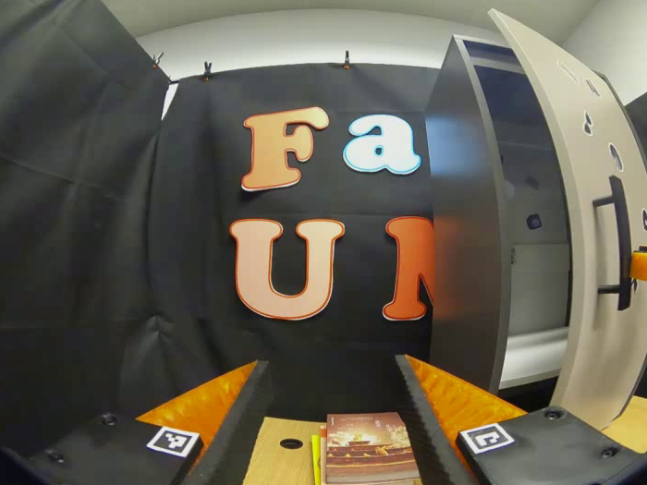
3D distance between the spot at (397, 179) and the spot at (279, 105)	0.470 m.
measured depth of the spot at (143, 38)	1.521 m.
viewer distance to the spot at (534, 161)	0.583 m.
the spot at (279, 105) depth	0.847 m.
the spot at (136, 76) observed depth	0.634 m.
